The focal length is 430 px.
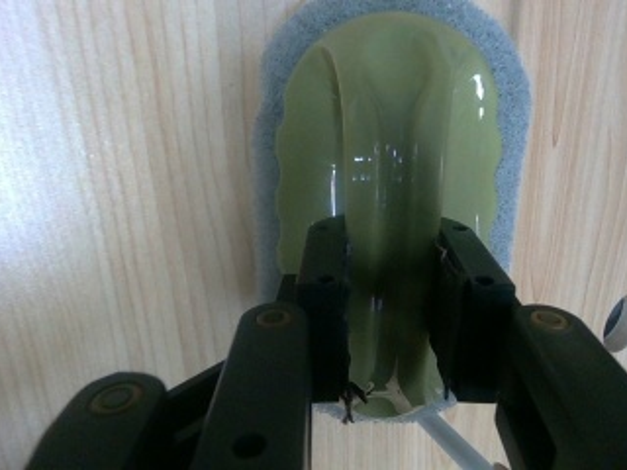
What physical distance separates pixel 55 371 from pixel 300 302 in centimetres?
13.4

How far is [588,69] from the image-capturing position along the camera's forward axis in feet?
0.748

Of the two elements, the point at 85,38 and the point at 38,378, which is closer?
the point at 85,38

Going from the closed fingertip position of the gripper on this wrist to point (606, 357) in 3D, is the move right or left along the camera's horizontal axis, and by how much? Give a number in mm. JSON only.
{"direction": "right", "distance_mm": 26}

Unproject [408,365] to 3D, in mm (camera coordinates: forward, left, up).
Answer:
(97, -22, -30)

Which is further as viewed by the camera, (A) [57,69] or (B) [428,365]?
(A) [57,69]

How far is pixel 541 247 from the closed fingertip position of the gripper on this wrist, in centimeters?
18.8

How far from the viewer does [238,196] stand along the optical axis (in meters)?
0.172

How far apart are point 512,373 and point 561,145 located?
211 millimetres

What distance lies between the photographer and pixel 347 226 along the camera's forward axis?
0.311 ft

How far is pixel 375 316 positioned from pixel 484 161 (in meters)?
0.051

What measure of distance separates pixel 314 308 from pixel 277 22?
125 millimetres

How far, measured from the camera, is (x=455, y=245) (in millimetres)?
88

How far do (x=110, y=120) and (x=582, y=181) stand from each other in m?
0.256

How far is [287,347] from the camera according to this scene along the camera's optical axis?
0.215 feet

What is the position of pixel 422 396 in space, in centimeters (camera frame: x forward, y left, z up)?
(9.8, -2.5, -3.8)

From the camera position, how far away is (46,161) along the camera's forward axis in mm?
146

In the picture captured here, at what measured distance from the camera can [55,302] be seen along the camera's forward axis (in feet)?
0.521

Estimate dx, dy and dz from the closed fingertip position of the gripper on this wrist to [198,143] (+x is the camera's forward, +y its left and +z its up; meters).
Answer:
(0.050, 0.059, 0.040)

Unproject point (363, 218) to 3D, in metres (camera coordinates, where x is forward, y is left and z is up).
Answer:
(0.094, -0.011, 0.004)

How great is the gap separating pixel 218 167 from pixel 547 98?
0.180m

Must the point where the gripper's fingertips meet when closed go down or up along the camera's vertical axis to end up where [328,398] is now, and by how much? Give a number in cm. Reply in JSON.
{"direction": "down", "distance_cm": 2.5}

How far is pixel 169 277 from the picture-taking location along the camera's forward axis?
0.171 meters

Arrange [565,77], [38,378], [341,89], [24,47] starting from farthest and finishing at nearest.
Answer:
1. [565,77]
2. [38,378]
3. [24,47]
4. [341,89]

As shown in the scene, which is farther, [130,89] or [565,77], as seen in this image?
[565,77]

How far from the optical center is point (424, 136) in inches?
3.53

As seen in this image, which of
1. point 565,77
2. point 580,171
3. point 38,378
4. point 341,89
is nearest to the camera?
point 341,89
